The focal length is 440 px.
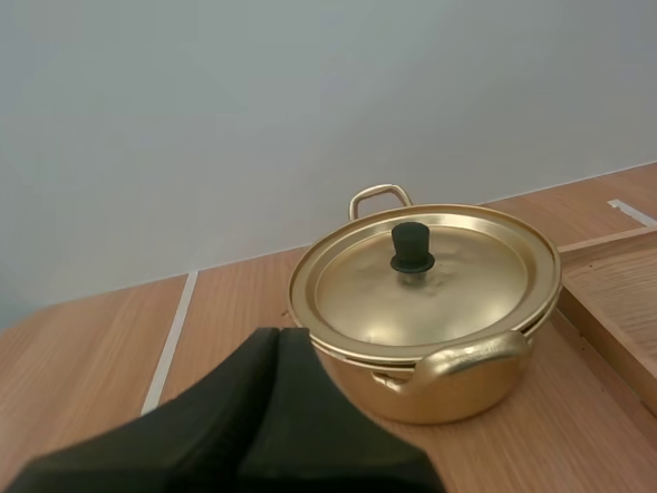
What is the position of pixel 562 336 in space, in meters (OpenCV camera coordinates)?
(0.163, 0.063, 0.302)

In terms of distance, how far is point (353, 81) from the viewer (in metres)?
0.412

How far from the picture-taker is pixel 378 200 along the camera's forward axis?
48.2cm

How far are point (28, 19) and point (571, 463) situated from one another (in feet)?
1.646

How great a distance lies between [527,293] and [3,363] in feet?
1.535

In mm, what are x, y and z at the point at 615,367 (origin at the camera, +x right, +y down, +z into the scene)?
(177, 75, 266)

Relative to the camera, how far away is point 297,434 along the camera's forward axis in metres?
0.062

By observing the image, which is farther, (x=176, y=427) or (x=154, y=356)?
(x=154, y=356)

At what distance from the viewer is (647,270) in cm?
32.5

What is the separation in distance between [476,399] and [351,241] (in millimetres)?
144

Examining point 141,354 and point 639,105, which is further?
point 639,105

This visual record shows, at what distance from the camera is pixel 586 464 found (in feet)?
0.736

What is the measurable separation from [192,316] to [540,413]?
30.8 cm

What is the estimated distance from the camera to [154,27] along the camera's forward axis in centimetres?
36.9

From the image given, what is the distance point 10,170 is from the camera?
421mm

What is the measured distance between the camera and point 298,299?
0.279 metres

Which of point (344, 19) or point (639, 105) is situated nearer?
point (344, 19)

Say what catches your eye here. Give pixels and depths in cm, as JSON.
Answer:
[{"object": "pot", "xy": [431, 361], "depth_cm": 20.2}]
